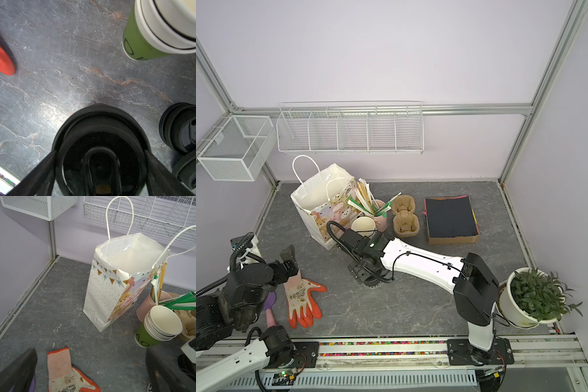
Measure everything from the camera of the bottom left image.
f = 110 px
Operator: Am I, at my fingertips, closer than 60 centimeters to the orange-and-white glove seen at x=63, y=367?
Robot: yes
